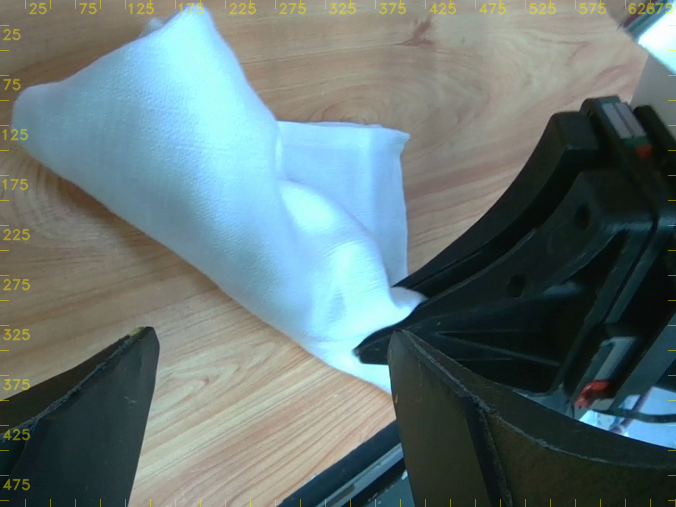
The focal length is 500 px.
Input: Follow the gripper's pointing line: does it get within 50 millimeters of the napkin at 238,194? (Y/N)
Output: Y
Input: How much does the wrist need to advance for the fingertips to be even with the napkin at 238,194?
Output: 32 millimeters
